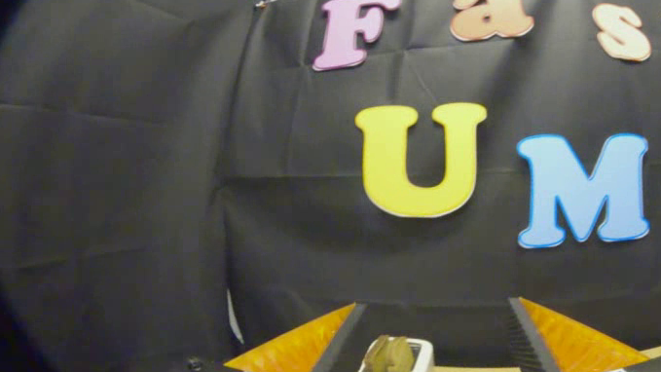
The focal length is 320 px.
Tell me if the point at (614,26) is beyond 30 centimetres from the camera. Yes
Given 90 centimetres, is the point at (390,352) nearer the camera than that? Yes
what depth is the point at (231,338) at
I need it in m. 0.956
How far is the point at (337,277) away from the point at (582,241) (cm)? 63.9
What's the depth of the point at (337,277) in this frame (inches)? 32.6
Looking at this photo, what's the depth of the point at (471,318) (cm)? 65.9
